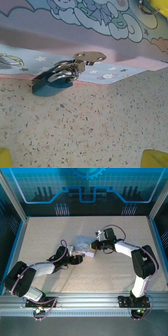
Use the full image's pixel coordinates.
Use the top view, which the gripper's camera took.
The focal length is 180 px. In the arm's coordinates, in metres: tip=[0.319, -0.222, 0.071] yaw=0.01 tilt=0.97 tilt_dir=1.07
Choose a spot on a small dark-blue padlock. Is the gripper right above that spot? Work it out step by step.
Small dark-blue padlock: at (51, 83)
Going straight down, the gripper lands at: (30, 156)
Error right in the image ≈ 0.000 m
Error up in the image ≈ 0.051 m
Image right, in the arm's axes = (cos(yaw), sin(yaw)) = (cos(0.01), sin(0.01)) = (1.000, 0.010)
Image up, in the arm's axes = (-sin(yaw), cos(yaw)) = (-0.010, 1.000)
Move = error right · image right + error up · image up = 0.000 · (1.000, 0.010) + 0.051 · (-0.010, 1.000) = (-0.001, 0.051) m
New position = tip + move = (0.319, -0.222) + (-0.001, 0.051) = (0.318, -0.171) m
Distance to move = √((-0.001)² + 0.051²) = 0.051 m
Lined up (within 0.02 m)? 0.051 ≥ 0.02, so no
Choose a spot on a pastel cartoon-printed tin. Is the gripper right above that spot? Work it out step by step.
Pastel cartoon-printed tin: at (16, 6)
Going straight down, the gripper lands at: (30, 156)
Error right in the image ≈ -0.043 m
Error up in the image ≈ 0.060 m
Image right, in the arm's axes = (cos(yaw), sin(yaw)) = (cos(0.01), sin(0.01)) = (1.000, 0.010)
Image up, in the arm's axes = (-sin(yaw), cos(yaw)) = (-0.010, 1.000)
Move = error right · image right + error up · image up = -0.043 · (1.000, 0.010) + 0.060 · (-0.010, 1.000) = (-0.044, 0.060) m
New position = tip + move = (0.319, -0.222) + (-0.044, 0.060) = (0.275, -0.162) m
Distance to move = √((-0.044)² + 0.060²) = 0.074 m
Lined up (within 0.02 m)? 0.074 ≥ 0.02, so no
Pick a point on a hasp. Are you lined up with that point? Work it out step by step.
Hasp: at (86, 57)
Going straight down, the gripper lands at: (30, 156)
Error right in the image ≈ 0.003 m
Error up in the image ≈ 0.057 m
Image right, in the arm's axes = (cos(yaw), sin(yaw)) = (cos(0.01), sin(0.01)) = (1.000, 0.010)
Image up, in the arm's axes = (-sin(yaw), cos(yaw)) = (-0.010, 1.000)
Move = error right · image right + error up · image up = 0.003 · (1.000, 0.010) + 0.057 · (-0.010, 1.000) = (0.002, 0.057) m
New position = tip + move = (0.319, -0.222) + (0.002, 0.057) = (0.321, -0.165) m
Distance to move = √(0.002² + 0.057²) = 0.057 m
Lined up (within 0.02 m)? 0.057 ≥ 0.02, so no
